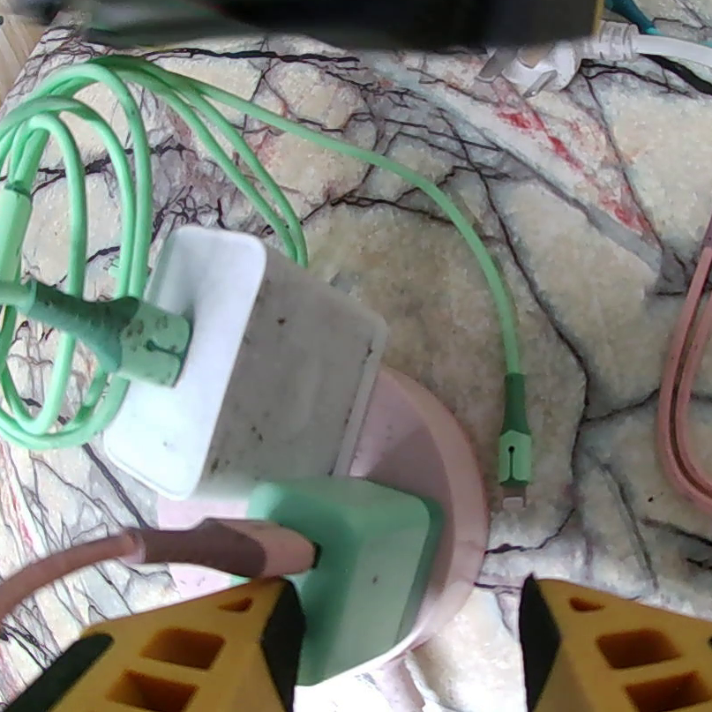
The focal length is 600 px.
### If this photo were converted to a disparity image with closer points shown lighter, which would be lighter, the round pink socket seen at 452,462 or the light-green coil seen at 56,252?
The round pink socket.

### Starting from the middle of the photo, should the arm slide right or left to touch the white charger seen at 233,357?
Left.

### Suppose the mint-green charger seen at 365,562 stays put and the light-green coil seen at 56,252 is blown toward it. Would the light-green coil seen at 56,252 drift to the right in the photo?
Yes.

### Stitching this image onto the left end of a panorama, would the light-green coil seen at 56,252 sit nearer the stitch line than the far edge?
No.

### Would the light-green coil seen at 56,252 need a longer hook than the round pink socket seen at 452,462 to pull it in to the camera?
Yes.

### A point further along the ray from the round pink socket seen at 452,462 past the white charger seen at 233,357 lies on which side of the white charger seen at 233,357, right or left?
Left.

